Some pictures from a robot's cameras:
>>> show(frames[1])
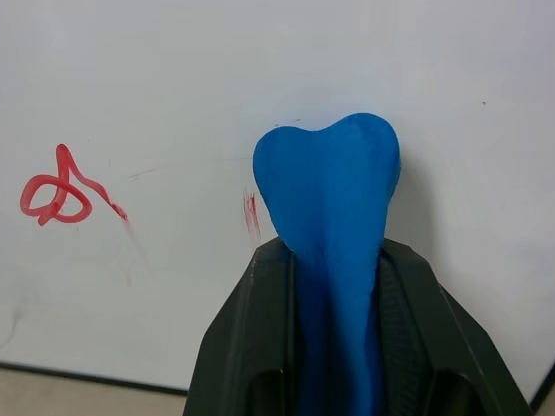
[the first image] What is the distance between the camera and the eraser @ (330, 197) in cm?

8.7 centimetres

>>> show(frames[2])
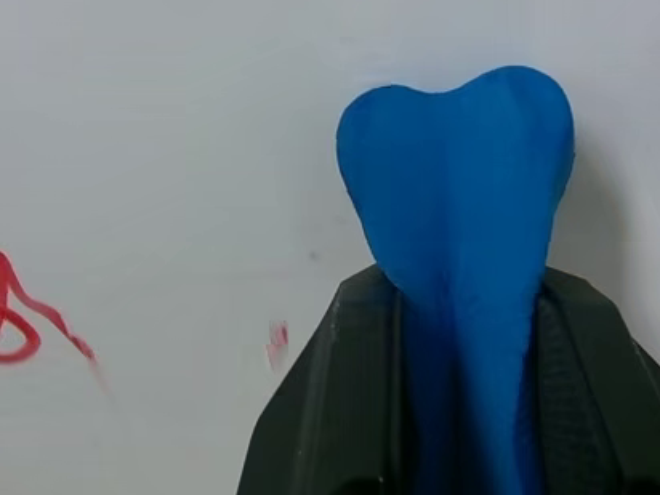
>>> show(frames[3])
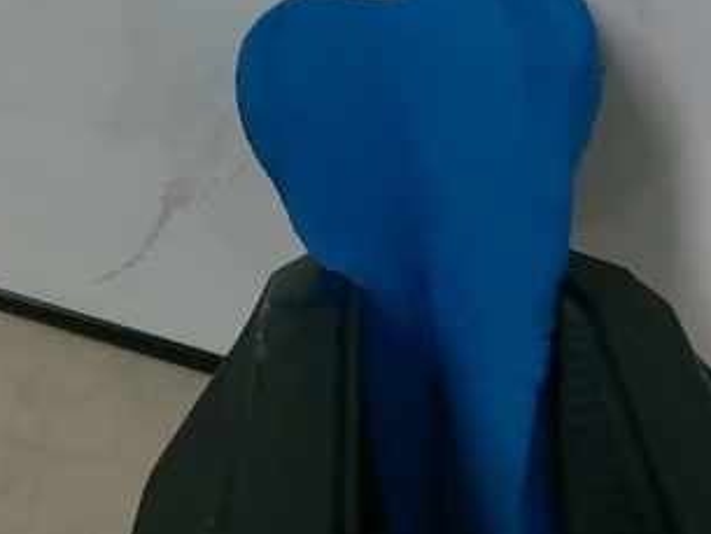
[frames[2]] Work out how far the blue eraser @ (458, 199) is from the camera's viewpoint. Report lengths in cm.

8.6 centimetres

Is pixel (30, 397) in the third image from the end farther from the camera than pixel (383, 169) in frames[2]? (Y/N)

Y

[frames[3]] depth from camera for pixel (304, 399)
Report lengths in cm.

6.9 centimetres

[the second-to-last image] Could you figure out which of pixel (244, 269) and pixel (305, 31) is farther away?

pixel (244, 269)

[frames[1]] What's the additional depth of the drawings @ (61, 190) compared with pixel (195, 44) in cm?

2.5 centimetres

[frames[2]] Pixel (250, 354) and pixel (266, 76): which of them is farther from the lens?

pixel (250, 354)

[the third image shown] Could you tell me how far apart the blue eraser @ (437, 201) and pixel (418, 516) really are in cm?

2.8 centimetres

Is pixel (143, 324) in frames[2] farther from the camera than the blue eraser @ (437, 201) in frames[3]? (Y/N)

Y

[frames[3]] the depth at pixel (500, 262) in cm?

8.3 centimetres

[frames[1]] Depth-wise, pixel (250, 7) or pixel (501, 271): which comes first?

pixel (250, 7)

